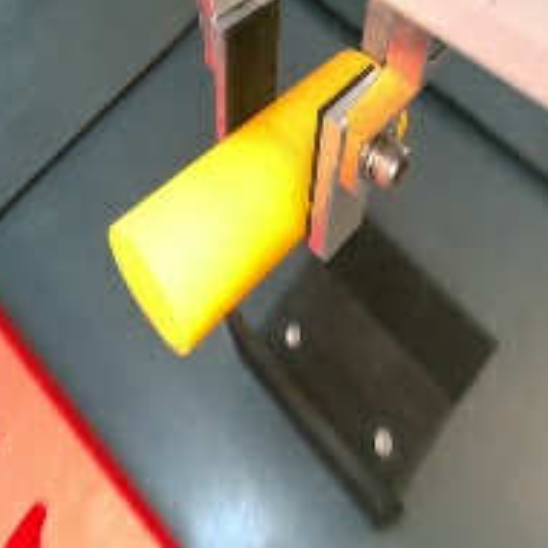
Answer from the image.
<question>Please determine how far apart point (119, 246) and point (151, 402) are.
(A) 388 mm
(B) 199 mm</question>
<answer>B</answer>
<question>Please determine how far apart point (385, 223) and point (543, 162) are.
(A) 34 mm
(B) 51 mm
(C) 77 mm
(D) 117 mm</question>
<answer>D</answer>
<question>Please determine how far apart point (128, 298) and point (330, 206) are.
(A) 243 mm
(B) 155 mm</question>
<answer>A</answer>
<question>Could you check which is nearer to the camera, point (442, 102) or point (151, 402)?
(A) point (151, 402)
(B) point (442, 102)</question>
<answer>A</answer>
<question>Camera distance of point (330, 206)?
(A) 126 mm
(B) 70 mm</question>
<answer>A</answer>
